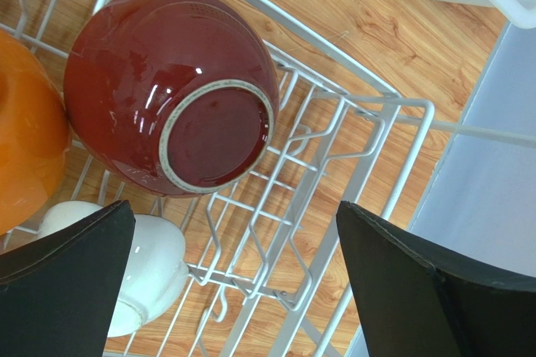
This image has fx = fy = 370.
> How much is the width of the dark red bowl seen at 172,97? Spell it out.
Ten centimetres.
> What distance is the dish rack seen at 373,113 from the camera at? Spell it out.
Twenty-six centimetres.
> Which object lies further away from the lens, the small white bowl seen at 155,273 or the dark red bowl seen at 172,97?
The small white bowl.
